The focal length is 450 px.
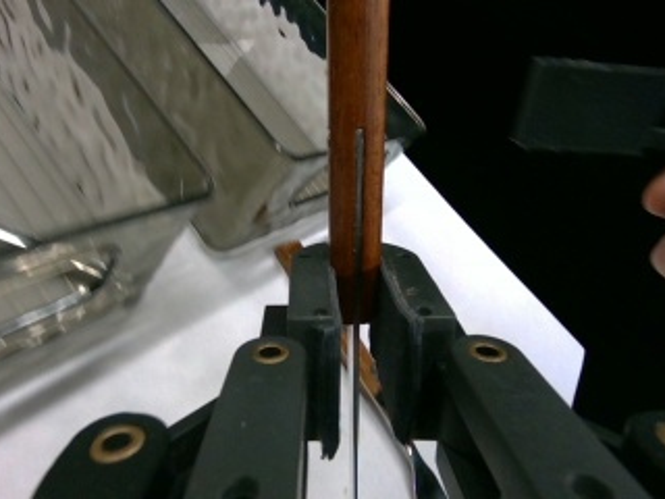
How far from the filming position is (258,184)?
202mm

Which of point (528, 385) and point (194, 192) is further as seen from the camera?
point (194, 192)

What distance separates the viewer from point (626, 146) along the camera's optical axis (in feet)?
0.465

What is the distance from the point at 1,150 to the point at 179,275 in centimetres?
9.8

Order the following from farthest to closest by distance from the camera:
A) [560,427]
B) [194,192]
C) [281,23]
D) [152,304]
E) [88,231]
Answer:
[281,23] → [152,304] → [194,192] → [88,231] → [560,427]

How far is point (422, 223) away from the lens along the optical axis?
38.9 cm

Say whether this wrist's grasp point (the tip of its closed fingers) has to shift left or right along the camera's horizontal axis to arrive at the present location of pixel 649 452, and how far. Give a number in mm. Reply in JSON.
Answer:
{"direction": "right", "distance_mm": 32}

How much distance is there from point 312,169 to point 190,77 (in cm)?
7.0

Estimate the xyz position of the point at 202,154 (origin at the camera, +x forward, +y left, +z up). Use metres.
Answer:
(0.215, 0.063, 0.046)

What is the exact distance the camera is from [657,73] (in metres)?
0.134

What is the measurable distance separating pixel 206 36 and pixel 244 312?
0.246 meters

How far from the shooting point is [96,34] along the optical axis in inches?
6.52

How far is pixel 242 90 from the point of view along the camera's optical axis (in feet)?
1.124

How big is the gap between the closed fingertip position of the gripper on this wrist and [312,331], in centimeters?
4.0

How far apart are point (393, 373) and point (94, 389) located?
13.7 cm

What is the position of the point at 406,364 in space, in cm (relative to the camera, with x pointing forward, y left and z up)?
(7.7, -1.2, -2.0)

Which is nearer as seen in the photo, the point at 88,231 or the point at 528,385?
the point at 528,385

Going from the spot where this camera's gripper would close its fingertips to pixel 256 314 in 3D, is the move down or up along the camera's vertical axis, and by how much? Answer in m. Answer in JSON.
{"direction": "down", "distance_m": 0.027}

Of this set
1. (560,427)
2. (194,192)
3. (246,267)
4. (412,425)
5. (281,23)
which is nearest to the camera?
(560,427)

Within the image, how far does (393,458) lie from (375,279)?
0.577 ft

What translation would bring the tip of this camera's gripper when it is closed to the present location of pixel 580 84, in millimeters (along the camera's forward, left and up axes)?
(18, -67, 55)

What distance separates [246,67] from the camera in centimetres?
36.5

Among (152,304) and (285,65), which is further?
(285,65)

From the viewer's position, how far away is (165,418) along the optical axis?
17.8 cm

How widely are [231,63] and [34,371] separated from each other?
27.6 cm

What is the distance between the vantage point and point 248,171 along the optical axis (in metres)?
0.203

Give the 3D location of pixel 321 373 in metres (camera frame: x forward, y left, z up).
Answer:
(0.075, 0.002, -0.021)
